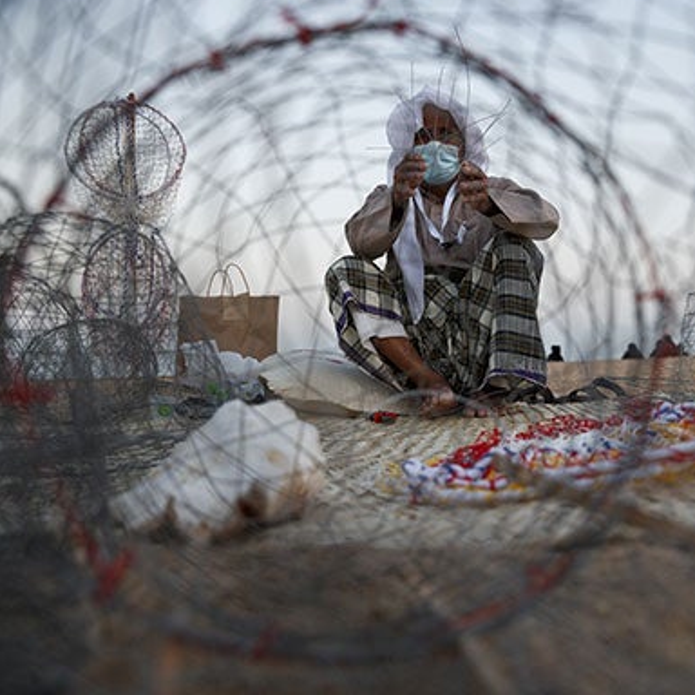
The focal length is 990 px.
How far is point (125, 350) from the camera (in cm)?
228.2
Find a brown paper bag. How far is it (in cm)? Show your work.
Location: (232, 317)
Endpoints: (181, 303), (277, 332)
Apparent size = sqrt((277 - 181)**2 + (332 - 303)**2) = 100 px
Physical size ~ 34.4 cm
Depth = focal length * physical size / apparent size = 990 * 34.4 / 100 = 340.6 cm
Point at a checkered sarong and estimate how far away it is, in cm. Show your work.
Location: (453, 317)
Endpoints: (332, 312), (536, 319)
Apparent size = sqrt((536 - 332)**2 + (319 - 312)**2) = 204 px
Physical size ~ 55.9 cm
Depth = focal length * physical size / apparent size = 990 * 55.9 / 204 = 271.3 cm
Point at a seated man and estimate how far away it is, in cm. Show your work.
Location: (442, 268)
Endpoints: (428, 87), (453, 409)
Apparent size = sqrt((453 - 428)**2 + (409 - 87)**2) = 323 px
Physical size ~ 87.9 cm
Depth = focal length * physical size / apparent size = 990 * 87.9 / 323 = 269.4 cm
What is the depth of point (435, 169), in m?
2.45
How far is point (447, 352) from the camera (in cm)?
274.6
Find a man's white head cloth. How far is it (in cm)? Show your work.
Location: (413, 123)
Endpoints: (388, 123), (480, 131)
Apparent size = sqrt((480 - 388)**2 + (131 - 123)**2) = 92 px
Physical size ~ 24.3 cm
Depth = focal length * physical size / apparent size = 990 * 24.3 / 92 = 261.5 cm
